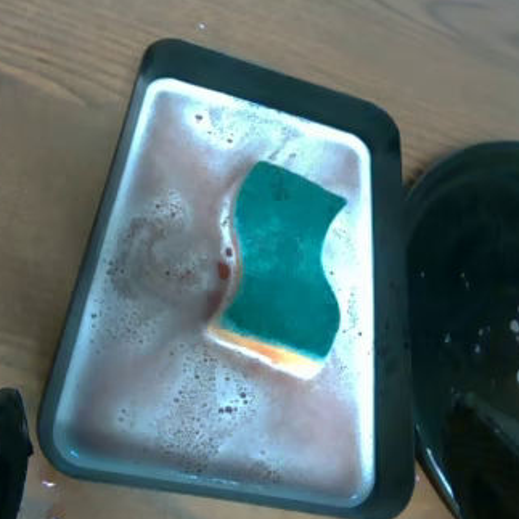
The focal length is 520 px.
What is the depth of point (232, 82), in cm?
36.7
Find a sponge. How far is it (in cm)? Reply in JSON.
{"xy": [277, 323], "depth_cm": 28.3}
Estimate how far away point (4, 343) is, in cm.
26.8
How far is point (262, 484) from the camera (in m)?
0.27
